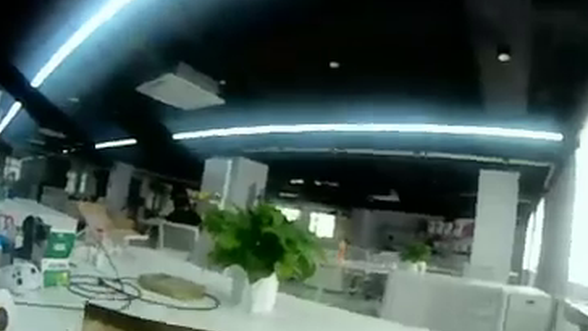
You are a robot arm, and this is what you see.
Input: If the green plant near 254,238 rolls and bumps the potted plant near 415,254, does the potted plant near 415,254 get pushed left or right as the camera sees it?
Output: Right
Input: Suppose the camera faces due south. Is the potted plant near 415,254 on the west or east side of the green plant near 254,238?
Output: West
